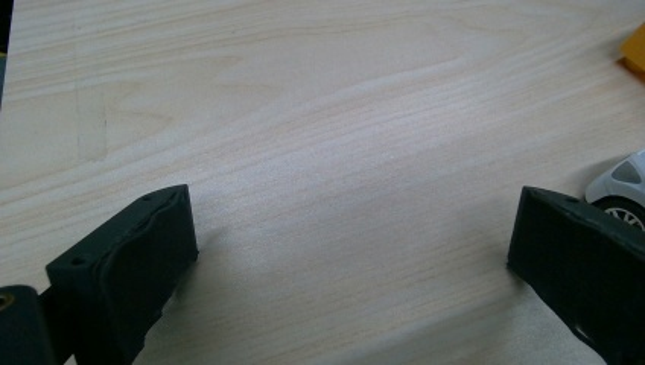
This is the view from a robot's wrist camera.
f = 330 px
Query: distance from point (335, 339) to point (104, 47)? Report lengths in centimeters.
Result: 14.5 cm
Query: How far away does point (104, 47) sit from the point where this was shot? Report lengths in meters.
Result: 0.137 m
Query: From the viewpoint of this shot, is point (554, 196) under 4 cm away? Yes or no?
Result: no
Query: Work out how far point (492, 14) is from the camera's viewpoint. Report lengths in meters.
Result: 0.144 m
